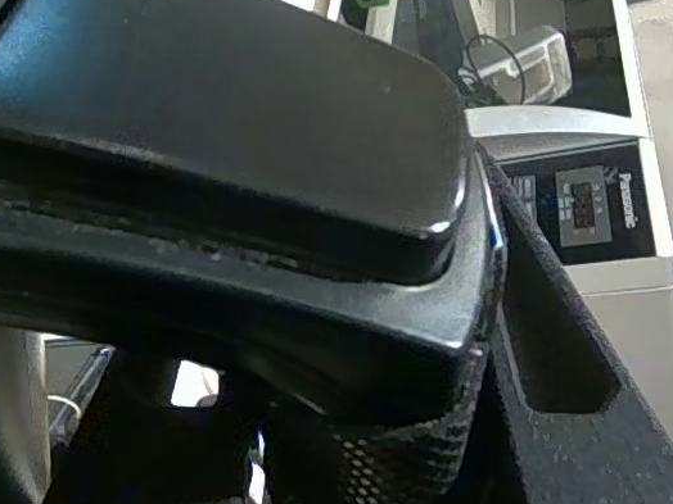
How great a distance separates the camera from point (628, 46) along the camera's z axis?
62.8 cm

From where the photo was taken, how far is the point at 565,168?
1.881 ft

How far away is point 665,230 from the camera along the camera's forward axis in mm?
520

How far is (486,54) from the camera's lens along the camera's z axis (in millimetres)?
690

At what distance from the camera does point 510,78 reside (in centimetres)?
65.5

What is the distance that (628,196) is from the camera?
0.542 metres

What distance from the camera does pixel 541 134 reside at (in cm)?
58.2

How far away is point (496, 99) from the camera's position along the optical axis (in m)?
0.646
